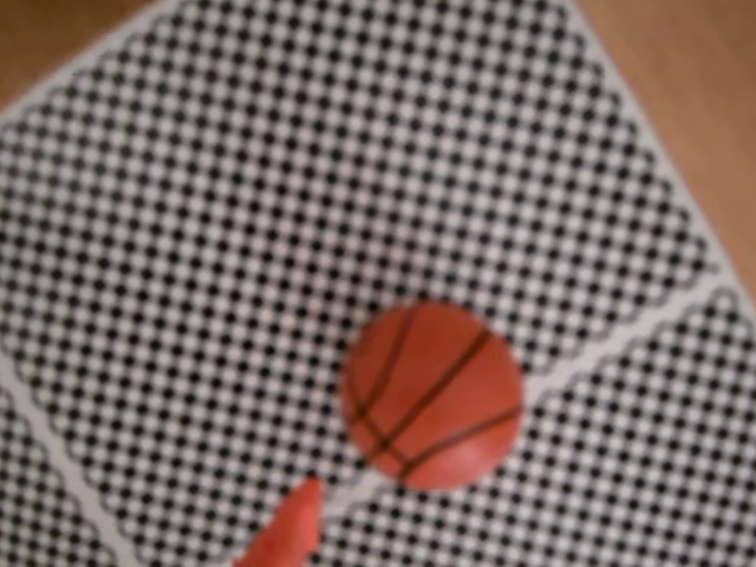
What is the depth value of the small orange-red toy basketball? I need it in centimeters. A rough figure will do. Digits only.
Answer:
12
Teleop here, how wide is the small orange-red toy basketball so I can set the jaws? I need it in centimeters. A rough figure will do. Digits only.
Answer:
6
